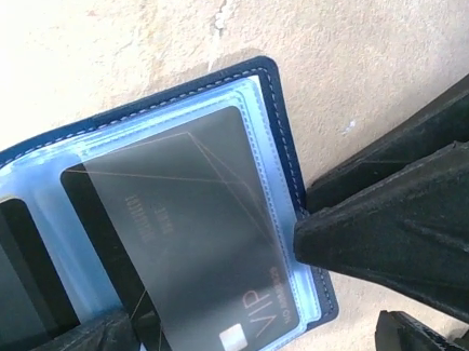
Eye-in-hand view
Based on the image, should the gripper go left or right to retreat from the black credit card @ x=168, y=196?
Right

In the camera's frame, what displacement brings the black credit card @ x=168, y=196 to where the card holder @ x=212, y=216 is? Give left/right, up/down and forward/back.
Right 0.012m, down 0.006m, forward 0.009m

